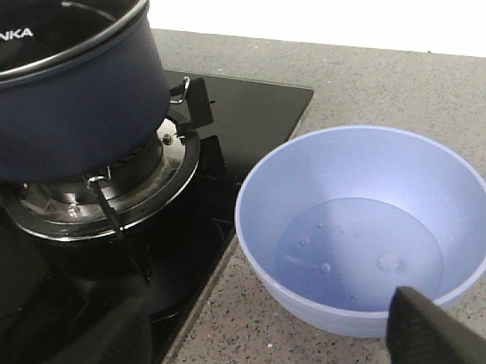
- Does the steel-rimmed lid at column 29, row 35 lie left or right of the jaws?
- Left.
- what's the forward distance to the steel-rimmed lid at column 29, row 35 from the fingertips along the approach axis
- 185 millimetres.
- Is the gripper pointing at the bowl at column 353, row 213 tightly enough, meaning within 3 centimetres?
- No.
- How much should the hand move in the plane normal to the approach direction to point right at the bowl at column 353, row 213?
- 64 millimetres right, 49 millimetres down.
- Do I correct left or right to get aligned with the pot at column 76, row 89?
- Left.
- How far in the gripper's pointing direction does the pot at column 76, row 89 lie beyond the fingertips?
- 179 millimetres.
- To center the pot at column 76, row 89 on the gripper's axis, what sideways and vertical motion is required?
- 117 millimetres left, 42 millimetres up.
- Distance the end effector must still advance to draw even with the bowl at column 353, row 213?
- 203 millimetres.
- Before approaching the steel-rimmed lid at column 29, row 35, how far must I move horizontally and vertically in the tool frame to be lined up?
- 142 millimetres left, 73 millimetres up.
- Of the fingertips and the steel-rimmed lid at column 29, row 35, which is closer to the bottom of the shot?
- The fingertips.
